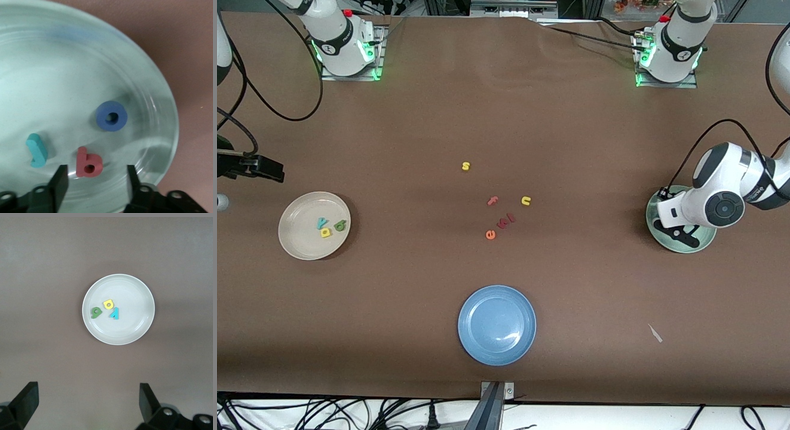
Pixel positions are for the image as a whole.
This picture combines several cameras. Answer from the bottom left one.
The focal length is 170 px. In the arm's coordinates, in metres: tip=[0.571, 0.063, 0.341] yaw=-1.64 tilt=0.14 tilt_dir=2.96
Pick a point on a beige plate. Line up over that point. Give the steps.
Beige plate: at (136, 324)
Going straight down, the gripper lands at: (98, 315)
Offset right in the picture: about 0.110 m
Offset up in the picture: about -0.027 m
Picture right, in the arm's axes = (cos(yaw), sin(yaw)) = (cos(-1.64), sin(-1.64)) = (-0.069, -0.998)
Picture up, in the arm's axes = (-sin(yaw), cos(yaw)) = (0.998, -0.069)
Move = offset right * picture right + offset up * picture up = 0.110 * (-0.069, -0.998) + (-0.027) * (0.998, -0.069) = (-0.035, -0.108) m
New position = tip + move = (0.571, 0.063) + (-0.035, -0.108) = (0.536, -0.045) m
Length of the move = sqrt((-0.035)^2 + (-0.108)^2) = 0.114 m
Lined up before moving (within 0.02 m)? 0.114 >= 0.02, so no
